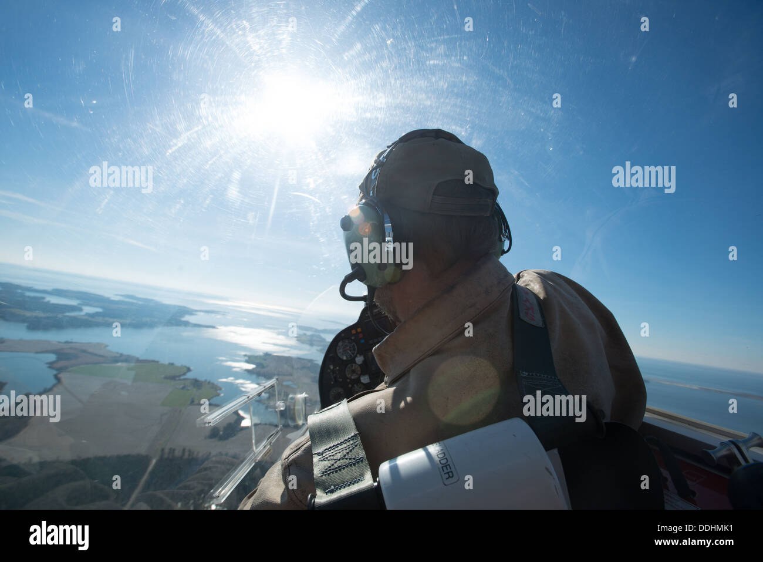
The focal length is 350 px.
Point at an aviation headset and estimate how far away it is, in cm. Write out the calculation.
Position in the image: (381, 225)
Edge pixels: (340, 294), (451, 134)
Size in the image = sqrt((451 - 340)**2 + (294 - 134)**2) = 195 px
Actual size ~ 27.3 cm
Depth = focal length * actual size / size in the image = 350 * 27.3 / 195 = 49.0 cm
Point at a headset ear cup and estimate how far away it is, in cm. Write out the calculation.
Position in the image: (368, 244)
Edge pixels: (357, 206), (381, 286)
Size in the image = sqrt((381 - 357)**2 + (286 - 206)**2) = 84 px
Actual size ~ 11.6 cm
Depth = focal length * actual size / size in the image = 350 * 11.6 / 84 = 48.3 cm
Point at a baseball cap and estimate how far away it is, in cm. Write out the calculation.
Position in the image: (428, 172)
Edge pixels: (370, 167), (493, 182)
Size in the image = sqrt((493 - 370)**2 + (182 - 167)**2) = 124 px
Actual size ~ 17.2 cm
Depth = focal length * actual size / size in the image = 350 * 17.2 / 124 = 48.5 cm
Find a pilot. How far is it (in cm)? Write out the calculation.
Position in the image: (459, 322)
Edge pixels: (304, 508), (490, 165)
Size in the image = sqrt((490 - 304)**2 + (508 - 165)**2) = 390 px
Actual size ~ 48.5 cm
Depth = focal length * actual size / size in the image = 350 * 48.5 / 390 = 43.5 cm
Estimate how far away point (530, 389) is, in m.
0.35
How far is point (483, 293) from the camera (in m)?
0.42
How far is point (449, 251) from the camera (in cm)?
48.0
